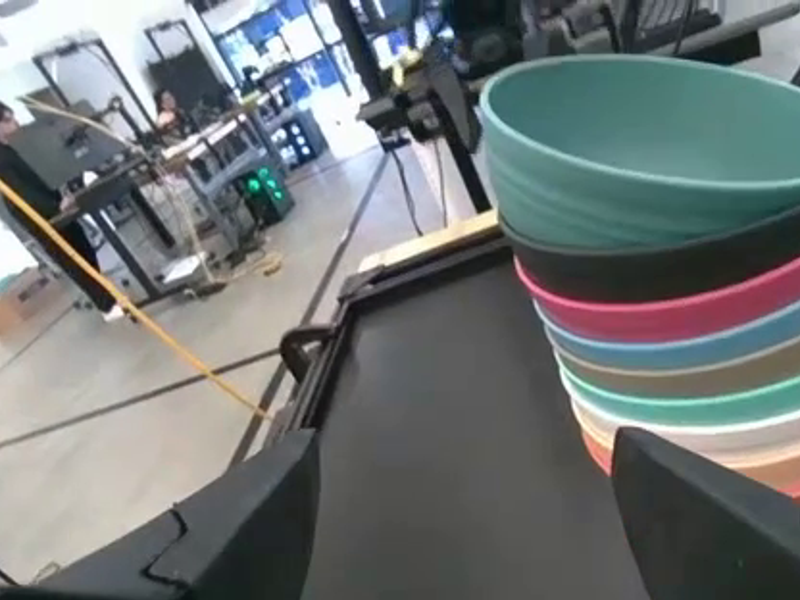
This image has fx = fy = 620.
alignment offset from the gripper axis to the green bowl at column 668, row 125 (cm; count left and down as positive): [-11.3, -5.6]
fingers to the green bowl at column 668, row 125 forward along the approach axis (cm): 22.2
